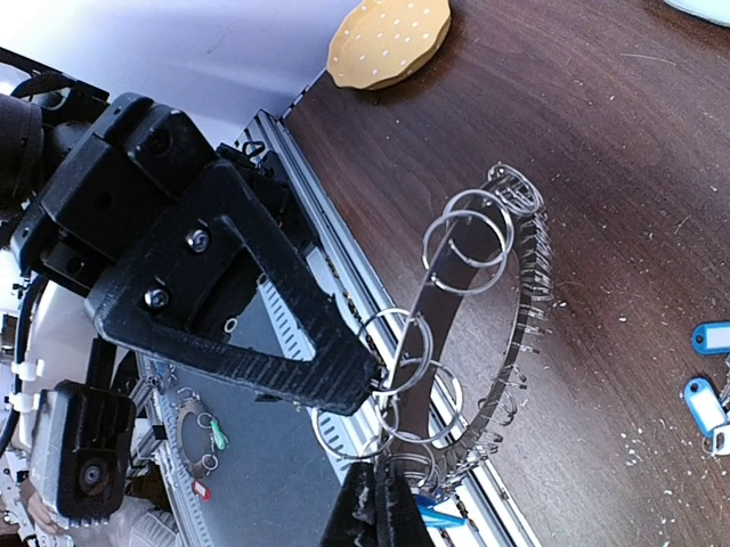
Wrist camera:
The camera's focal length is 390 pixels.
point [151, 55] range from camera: 17.8 in
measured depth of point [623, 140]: 10.5 in
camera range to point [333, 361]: 3.7 in
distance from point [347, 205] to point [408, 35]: 9.1 in
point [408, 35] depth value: 16.6 in
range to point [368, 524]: 2.6 in
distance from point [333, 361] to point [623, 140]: 12.3 in
